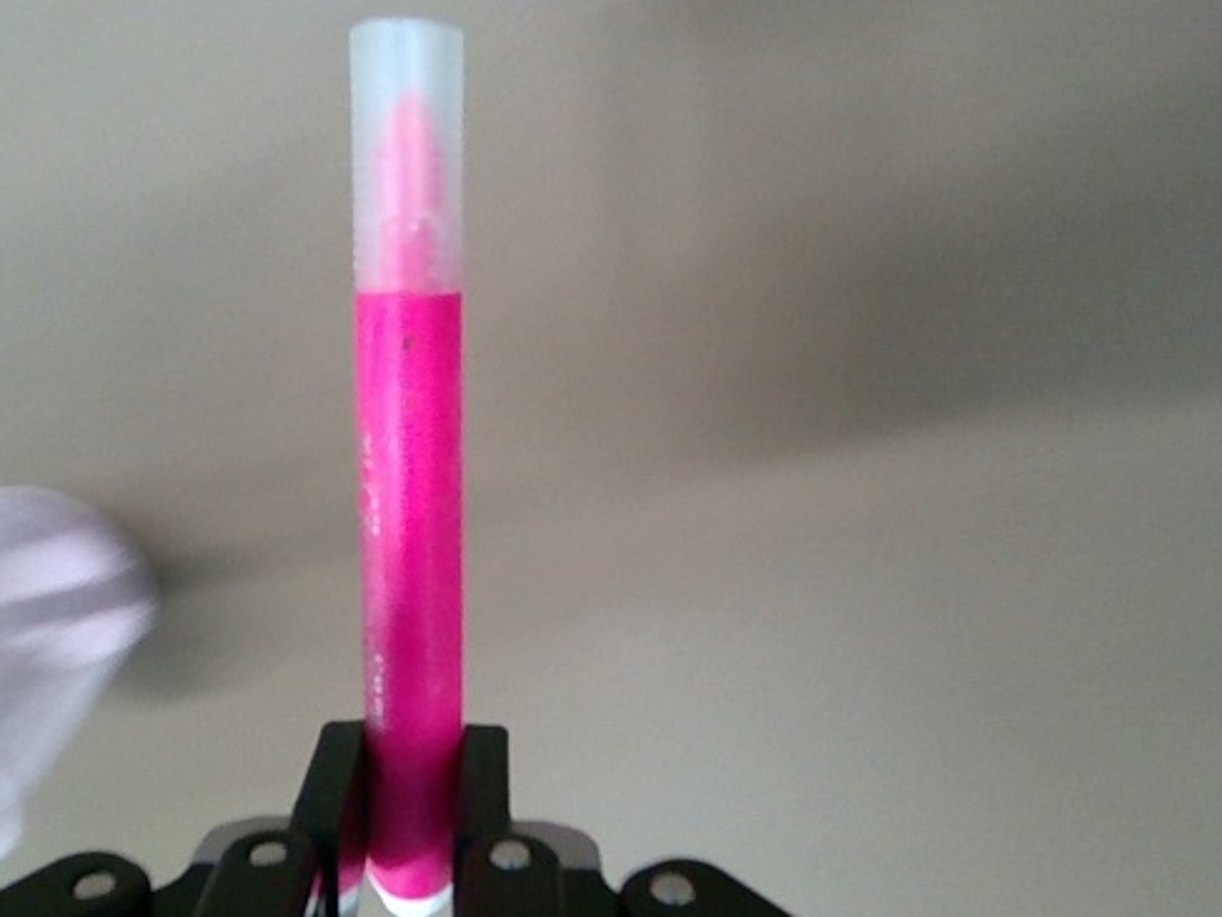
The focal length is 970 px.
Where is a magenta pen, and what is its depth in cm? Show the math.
Location: (404, 58)
Opposite edges: (406, 21), (406, 915)
Size in pixels = 915 - 21 = 894 px
True size: about 13.0 cm
Depth = focal length * true size / size in pixels = 970 * 13.0 / 894 = 14.1 cm
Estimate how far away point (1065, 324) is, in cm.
24.9
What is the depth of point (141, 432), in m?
0.33
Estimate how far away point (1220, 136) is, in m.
0.22
